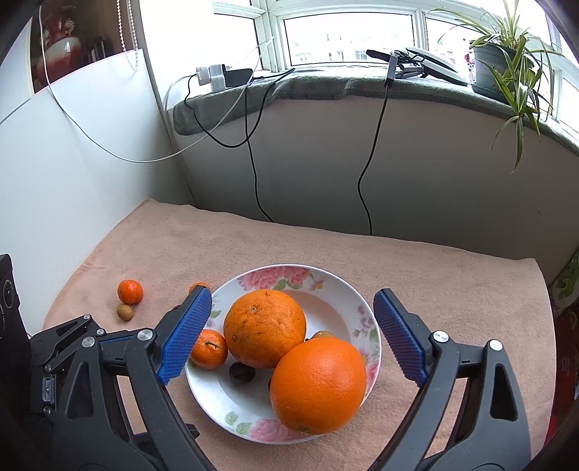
The camera sees pixel <189, 111> at a depth of 42 centimetres.
The camera sees pixel <250, 287> at a depth of 23 centimetres.
The camera's distance to pixel <138, 110> comes out to 39 centimetres.
The direct distance between pixel <284, 287> and pixel <245, 54> works out to 103 centimetres.
The camera's distance to pixel <144, 333> comes out to 7 centimetres.
Pixel <245, 54> has a depth from the camera of 77 centimetres.
Looking at pixel <366, 405> and pixel <284, 287>, what sits nearer the lens is pixel <366, 405>.
